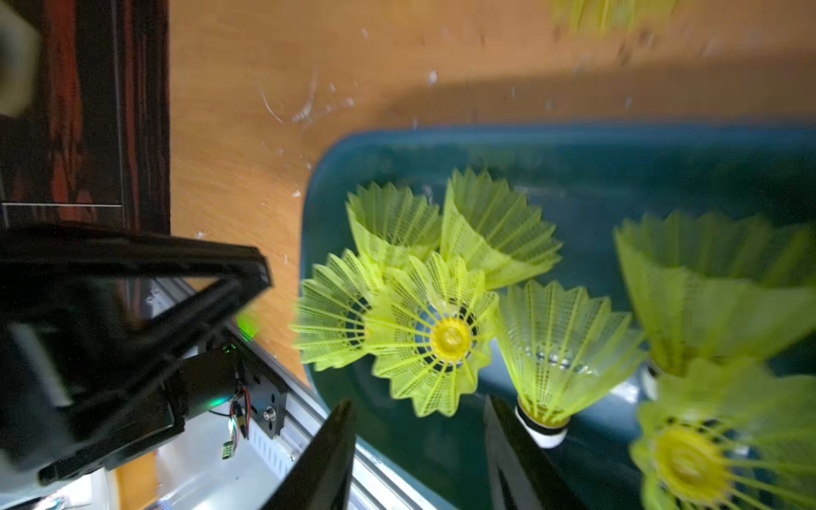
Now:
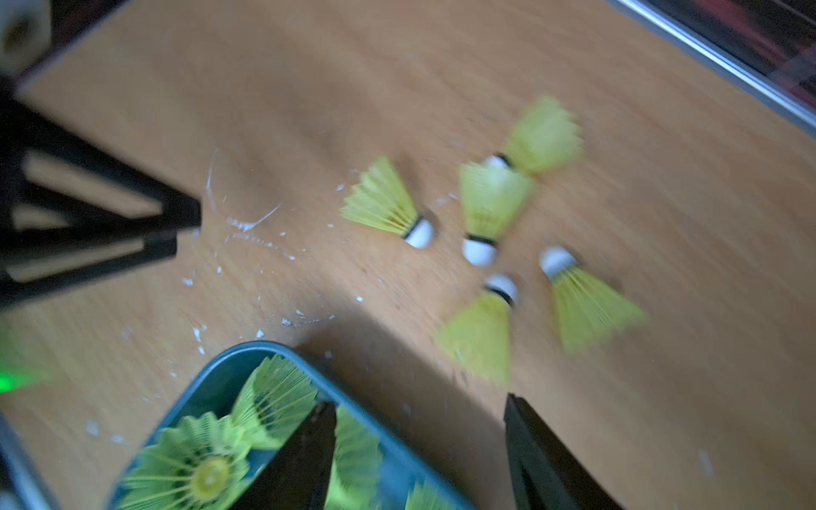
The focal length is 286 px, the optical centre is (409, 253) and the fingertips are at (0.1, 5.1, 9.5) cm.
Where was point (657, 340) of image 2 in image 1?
out of view
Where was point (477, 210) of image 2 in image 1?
out of view
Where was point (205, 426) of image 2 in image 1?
[340, 274]
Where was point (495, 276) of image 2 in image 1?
out of view
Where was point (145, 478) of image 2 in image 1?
[312, 328]
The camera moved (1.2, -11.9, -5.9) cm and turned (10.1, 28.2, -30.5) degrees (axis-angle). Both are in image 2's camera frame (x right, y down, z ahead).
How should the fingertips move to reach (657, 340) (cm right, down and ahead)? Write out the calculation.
Match in image 1: out of view, so can't triangulate
Depth ≈ 24.7 cm
Right of the camera ≈ 21.5 cm
Down from the camera ≈ 7.0 cm
Offset = (right, down, depth) - fingertips = (21.5, 7.0, 24.7) - (0.1, 5.1, 9.5) = (21.4, 1.9, 15.2) cm
Between the fingers? no
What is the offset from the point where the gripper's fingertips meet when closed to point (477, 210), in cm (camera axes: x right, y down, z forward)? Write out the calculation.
Match in image 1: out of view, so can't triangulate
Depth ≈ 25.2 cm
Right of the camera ≈ 6.0 cm
Down from the camera ≈ -3.6 cm
Offset = (right, down, depth) - fingertips = (6.0, -3.6, 25.2) - (0.1, 5.1, 9.5) = (5.9, -8.7, 15.7) cm
Between the fingers? no
